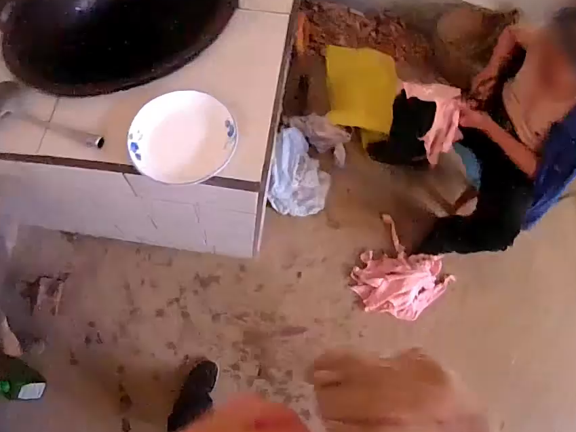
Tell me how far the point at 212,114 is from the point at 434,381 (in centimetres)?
58.9

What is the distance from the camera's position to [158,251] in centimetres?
129.2

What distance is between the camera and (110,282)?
1256mm

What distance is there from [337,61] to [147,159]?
43.73 inches

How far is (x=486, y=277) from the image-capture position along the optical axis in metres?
1.417

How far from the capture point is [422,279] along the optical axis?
130.6 cm

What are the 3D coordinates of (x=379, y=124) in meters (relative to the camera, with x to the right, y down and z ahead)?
(0.347, -0.347, 1.532)

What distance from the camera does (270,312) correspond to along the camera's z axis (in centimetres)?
127.0

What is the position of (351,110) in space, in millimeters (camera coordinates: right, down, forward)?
(242, -404, 1542)

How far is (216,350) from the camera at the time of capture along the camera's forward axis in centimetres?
121.5

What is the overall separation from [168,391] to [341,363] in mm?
996

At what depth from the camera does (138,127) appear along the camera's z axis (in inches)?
27.85

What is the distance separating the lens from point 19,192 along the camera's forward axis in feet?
3.819

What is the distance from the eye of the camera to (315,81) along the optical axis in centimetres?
153.6

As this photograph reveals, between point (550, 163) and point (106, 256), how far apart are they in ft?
4.503

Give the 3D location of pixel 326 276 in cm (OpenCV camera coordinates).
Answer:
(12.2, 19.1, 132.0)

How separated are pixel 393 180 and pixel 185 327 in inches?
34.71
